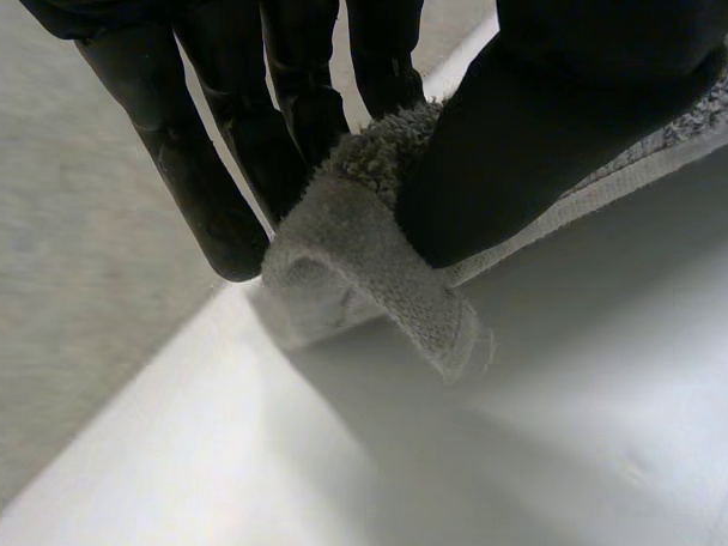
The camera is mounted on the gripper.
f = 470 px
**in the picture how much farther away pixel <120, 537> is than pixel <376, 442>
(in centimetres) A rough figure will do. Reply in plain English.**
Pixel <120, 537> is farther by 8 cm.

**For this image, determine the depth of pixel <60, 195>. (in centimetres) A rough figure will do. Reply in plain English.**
50 cm, roughly.

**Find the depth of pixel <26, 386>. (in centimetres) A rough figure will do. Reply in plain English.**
I'd say 49 cm.

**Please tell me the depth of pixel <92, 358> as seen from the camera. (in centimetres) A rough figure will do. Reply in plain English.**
Its depth is about 52 cm.

